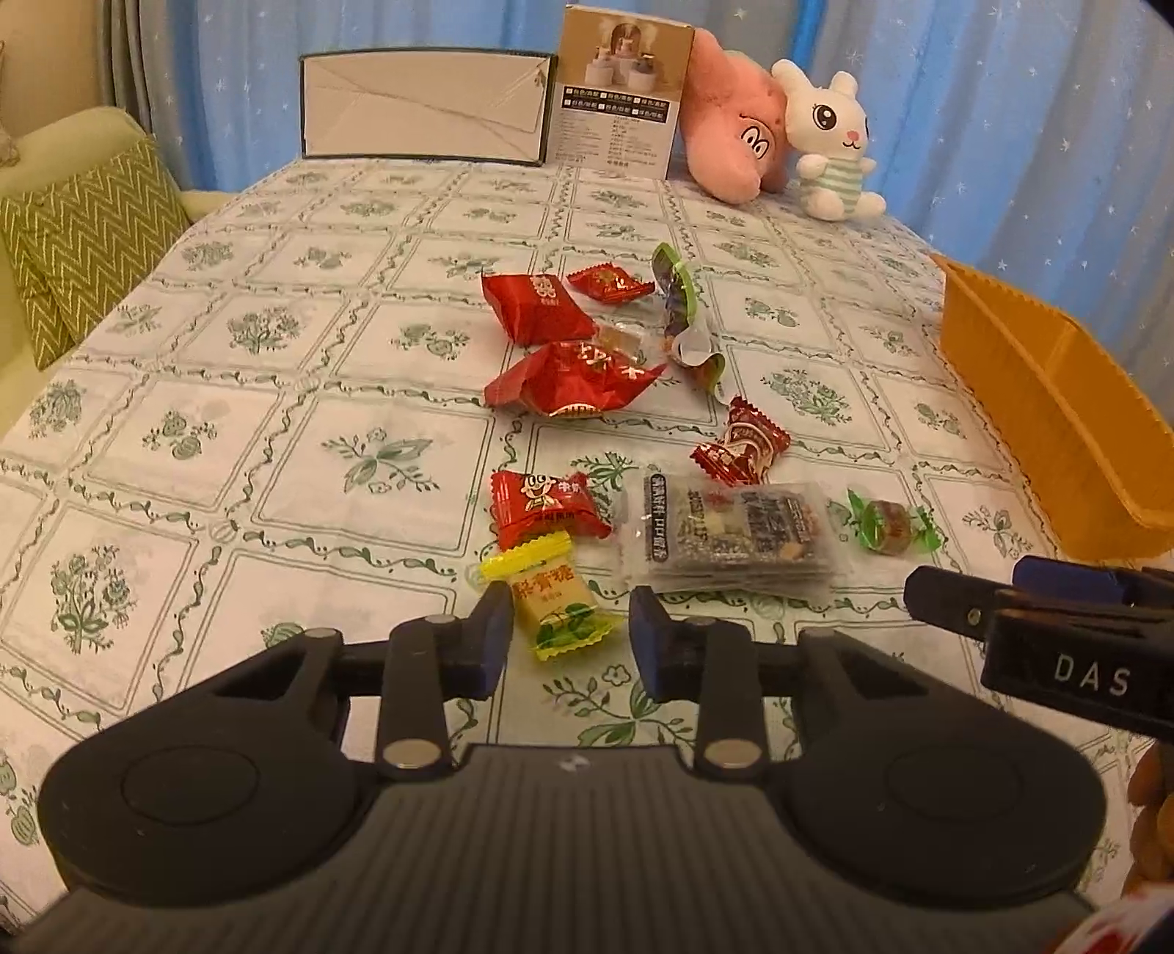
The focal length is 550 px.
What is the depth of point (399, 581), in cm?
17.1
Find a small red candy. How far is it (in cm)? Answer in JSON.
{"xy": [532, 505], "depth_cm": 18.5}
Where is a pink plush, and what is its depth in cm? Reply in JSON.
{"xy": [731, 104], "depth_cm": 47.4}
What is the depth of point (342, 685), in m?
0.084
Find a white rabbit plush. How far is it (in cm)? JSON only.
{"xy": [825, 120], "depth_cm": 44.2}
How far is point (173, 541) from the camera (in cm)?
16.4
